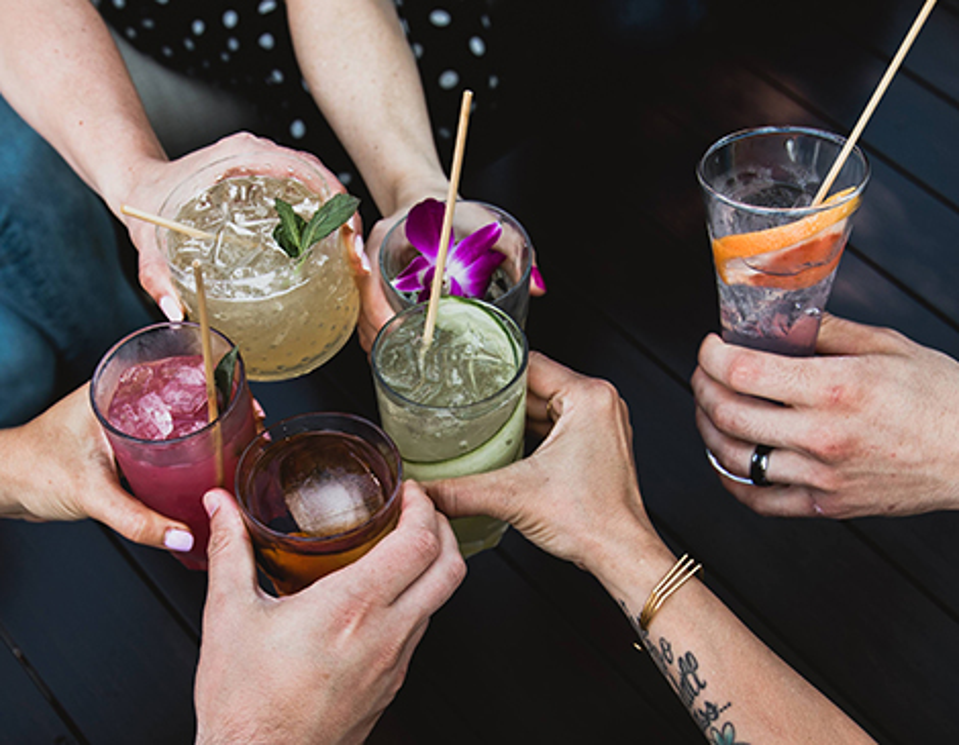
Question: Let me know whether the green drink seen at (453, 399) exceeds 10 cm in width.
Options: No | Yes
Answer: No

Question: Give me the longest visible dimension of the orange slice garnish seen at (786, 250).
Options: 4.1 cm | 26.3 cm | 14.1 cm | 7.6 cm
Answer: 7.6 cm

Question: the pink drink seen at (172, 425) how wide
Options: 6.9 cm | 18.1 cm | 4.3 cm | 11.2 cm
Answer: 6.9 cm

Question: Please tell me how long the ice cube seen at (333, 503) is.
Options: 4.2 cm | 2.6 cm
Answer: 4.2 cm

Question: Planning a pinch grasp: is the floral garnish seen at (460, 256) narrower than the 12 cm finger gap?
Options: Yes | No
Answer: Yes

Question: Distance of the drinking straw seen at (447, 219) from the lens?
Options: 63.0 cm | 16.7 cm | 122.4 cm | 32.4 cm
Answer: 63.0 cm

